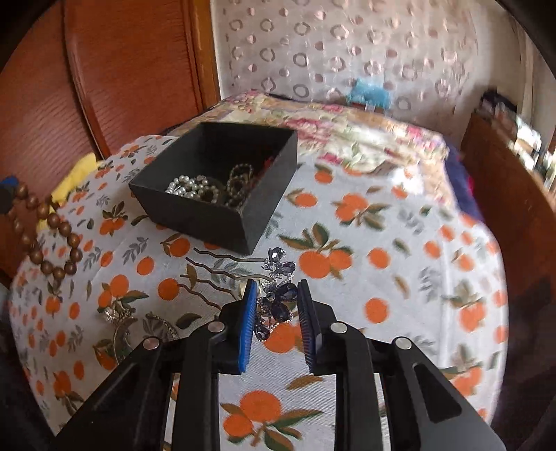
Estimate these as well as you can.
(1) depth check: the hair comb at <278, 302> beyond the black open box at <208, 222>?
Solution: No
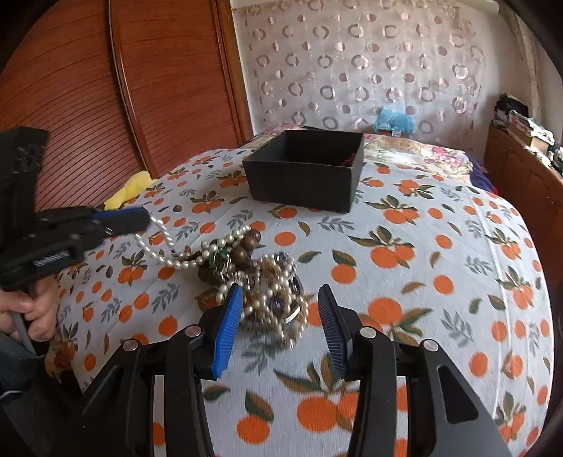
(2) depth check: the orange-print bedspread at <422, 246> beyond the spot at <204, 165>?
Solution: No
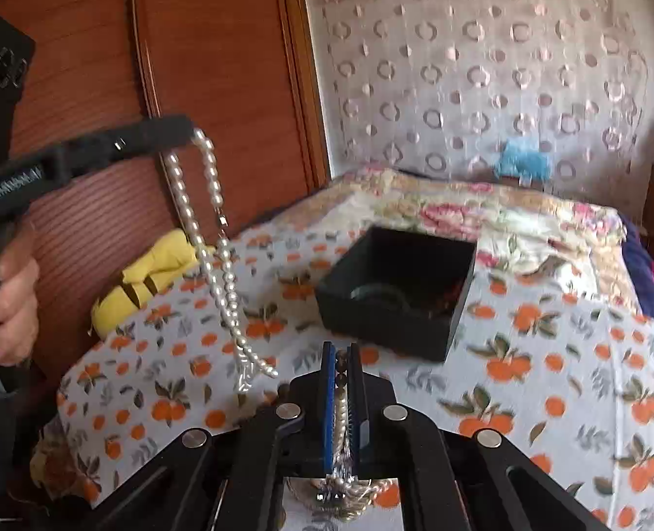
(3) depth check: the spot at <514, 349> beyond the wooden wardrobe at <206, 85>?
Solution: No
